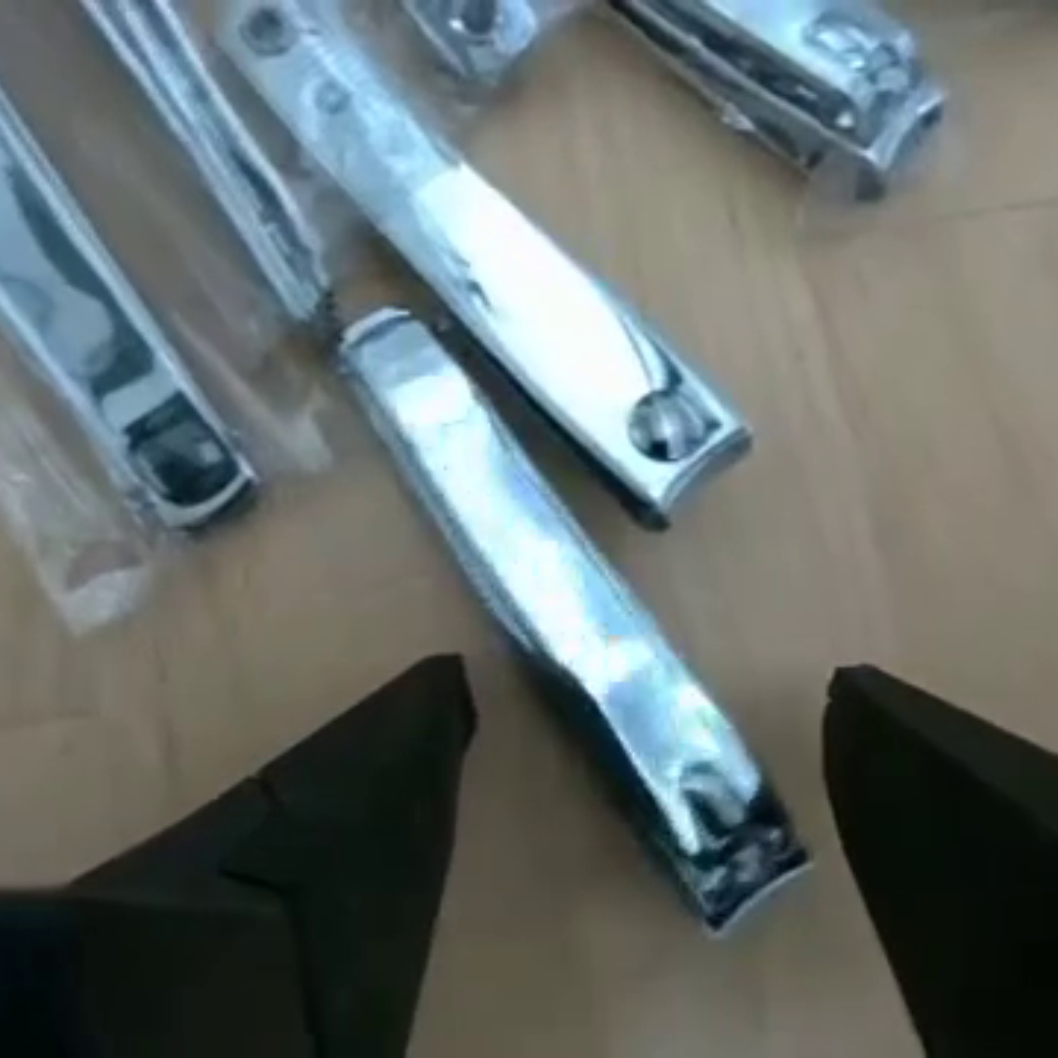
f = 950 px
Rotate the picture 90 degrees clockwise: which edge, bottom or top, is the thin silver clip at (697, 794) now closer to?
bottom
Does the thin silver clip come before or after the image centre in a left-to-right scan?
after
A caption banner slides in from one edge of the photo. From which edge, top or bottom, must it come to cover the thin silver clip before the metal nail clipper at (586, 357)?
bottom
